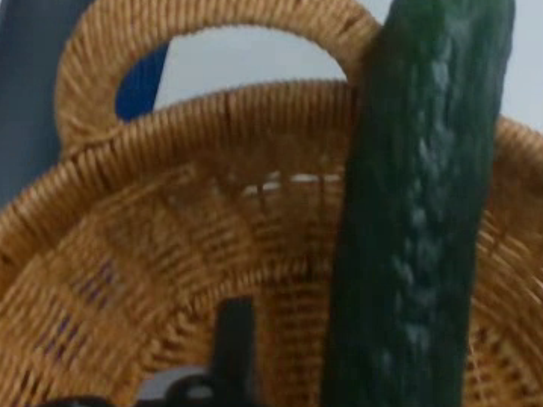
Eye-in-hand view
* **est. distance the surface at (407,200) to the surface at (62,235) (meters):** 0.129
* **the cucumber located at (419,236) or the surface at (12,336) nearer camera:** cucumber located at (419,236)
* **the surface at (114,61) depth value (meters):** 0.264
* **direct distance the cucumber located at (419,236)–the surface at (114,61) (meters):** 0.102
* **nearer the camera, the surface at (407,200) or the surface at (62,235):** surface at (407,200)
